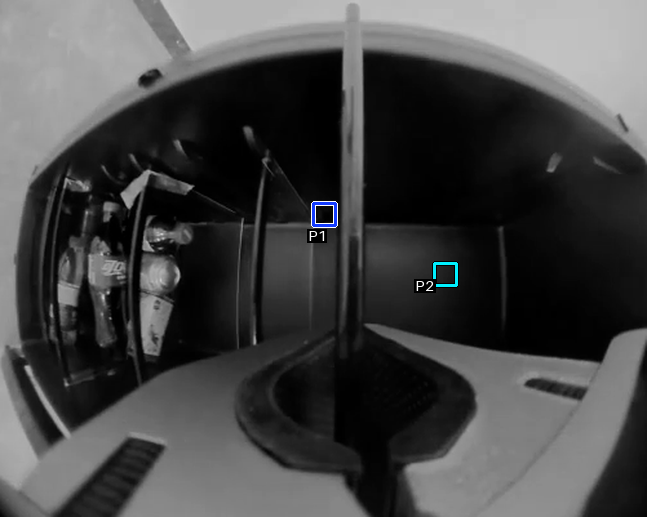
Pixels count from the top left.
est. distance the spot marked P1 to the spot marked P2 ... 260mm
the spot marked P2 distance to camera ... 337mm
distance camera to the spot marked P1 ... 306mm
